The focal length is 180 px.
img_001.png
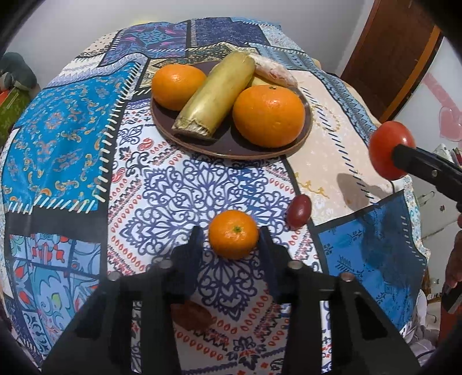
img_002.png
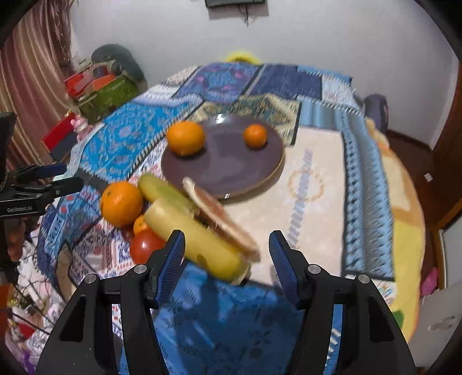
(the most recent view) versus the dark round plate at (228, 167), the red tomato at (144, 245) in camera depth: closer
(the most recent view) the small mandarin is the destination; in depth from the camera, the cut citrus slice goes farther
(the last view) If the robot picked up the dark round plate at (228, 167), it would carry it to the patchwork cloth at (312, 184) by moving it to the right in the frame.
